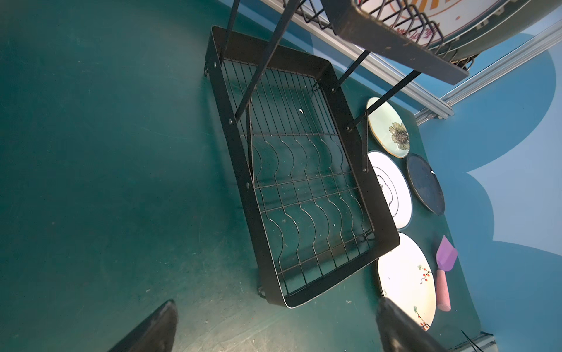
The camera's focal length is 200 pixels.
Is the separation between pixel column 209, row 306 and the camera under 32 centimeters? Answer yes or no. Yes
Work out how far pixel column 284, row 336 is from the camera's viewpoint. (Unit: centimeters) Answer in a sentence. Looking through the camera, pixel column 284, row 336 is about 28.8 centimeters away.
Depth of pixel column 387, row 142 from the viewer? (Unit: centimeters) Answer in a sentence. The camera sees pixel column 387, row 142 at a depth of 58.3 centimeters.
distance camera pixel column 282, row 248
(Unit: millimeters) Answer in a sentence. Along the camera's viewing axis, pixel column 282, row 248 is 324 millimeters out.
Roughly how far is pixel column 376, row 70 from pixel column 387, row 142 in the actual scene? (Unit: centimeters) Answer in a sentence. From pixel column 376, row 70 to pixel column 387, row 142 it is 19.1 centimeters.
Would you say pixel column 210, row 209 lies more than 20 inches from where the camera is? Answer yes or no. No
